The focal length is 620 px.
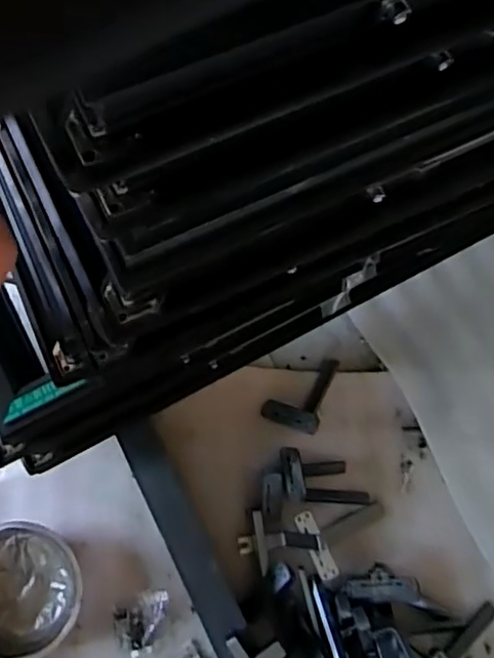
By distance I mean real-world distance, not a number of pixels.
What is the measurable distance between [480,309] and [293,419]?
0.376 metres

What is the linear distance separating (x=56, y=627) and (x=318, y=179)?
823mm

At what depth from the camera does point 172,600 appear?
3.197ft

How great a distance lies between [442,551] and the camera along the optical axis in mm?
1038

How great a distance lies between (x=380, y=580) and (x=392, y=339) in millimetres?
376

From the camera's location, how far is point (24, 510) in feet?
3.125

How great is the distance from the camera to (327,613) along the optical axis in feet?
3.095

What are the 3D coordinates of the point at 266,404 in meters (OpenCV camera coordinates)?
(0.032, 0.124, 1.056)

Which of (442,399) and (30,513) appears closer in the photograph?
(30,513)

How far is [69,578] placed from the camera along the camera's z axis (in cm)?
94.3

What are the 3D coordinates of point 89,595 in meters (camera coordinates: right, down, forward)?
(-0.237, 0.398, 0.950)

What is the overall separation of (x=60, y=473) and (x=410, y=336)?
62.0 cm

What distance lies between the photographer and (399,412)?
3.542 feet

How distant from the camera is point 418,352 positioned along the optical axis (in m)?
1.072

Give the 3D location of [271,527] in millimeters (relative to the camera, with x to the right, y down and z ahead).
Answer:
(35, 303, 988)

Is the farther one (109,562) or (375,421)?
(375,421)

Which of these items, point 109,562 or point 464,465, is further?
point 464,465

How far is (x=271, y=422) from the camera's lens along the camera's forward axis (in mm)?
1045

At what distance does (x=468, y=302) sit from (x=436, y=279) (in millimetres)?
67

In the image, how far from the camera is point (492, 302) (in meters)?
1.094

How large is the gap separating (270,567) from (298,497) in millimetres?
110
